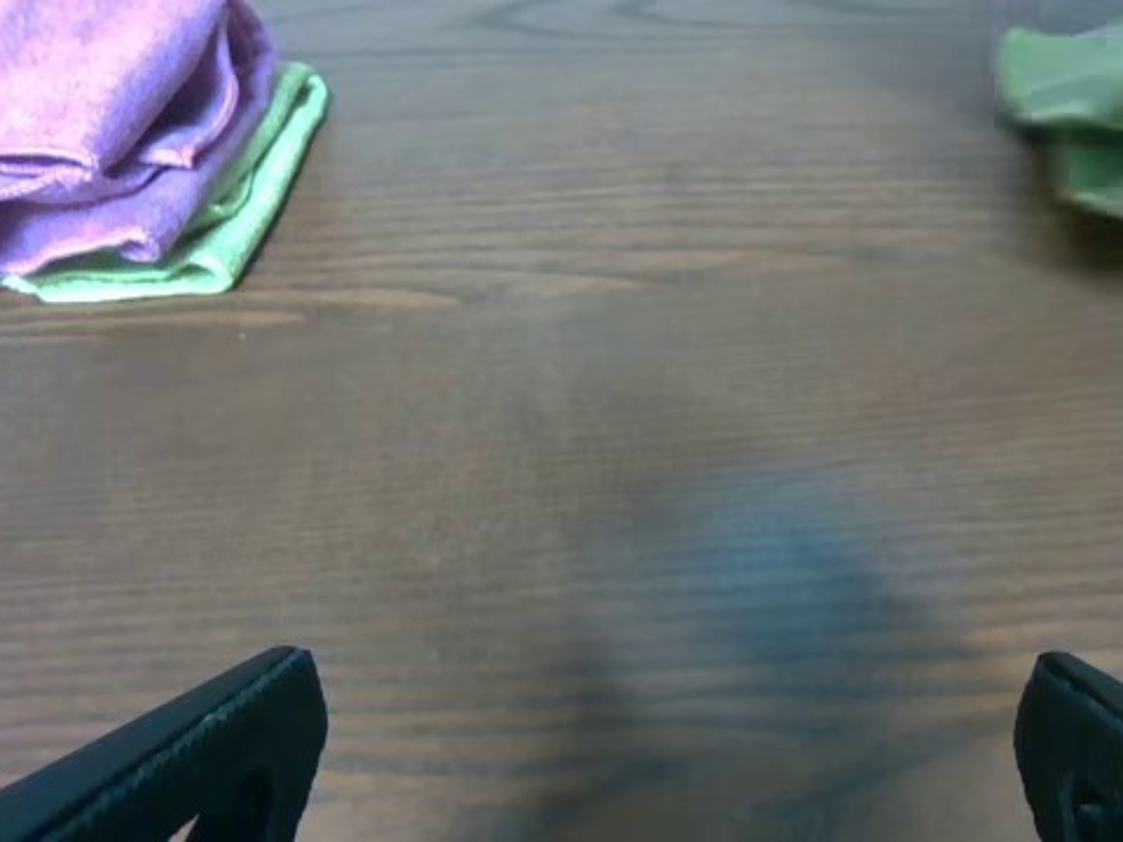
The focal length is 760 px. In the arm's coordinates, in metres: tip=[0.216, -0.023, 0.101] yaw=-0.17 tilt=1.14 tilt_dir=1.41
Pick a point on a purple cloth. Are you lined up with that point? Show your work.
Purple cloth: pixel (99, 106)
Spot straight below the gripper: below the picture
Gap right in the picture: about -0.199 m
Gap up in the picture: about 0.215 m
Picture right, in the arm's axes = (cos(yaw), sin(yaw)) = (cos(-0.17), sin(-0.17)) = (0.986, -0.169)
Picture up, in the arm's axes = (-sin(yaw), cos(yaw)) = (0.169, 0.986)
Move = gap right * picture right + gap up * picture up = -0.199 * (0.986, -0.169) + 0.215 * (0.169, 0.986) = (-0.160, 0.246) m
Target = tip + move = (0.216, -0.023) + (-0.160, 0.246) = (0.056, 0.223) m
Distance to move = sqrt((-0.160)^2 + 0.246^2) = 0.293 m
Lined up (within 0.02 m)? 0.293 >= 0.02, so no
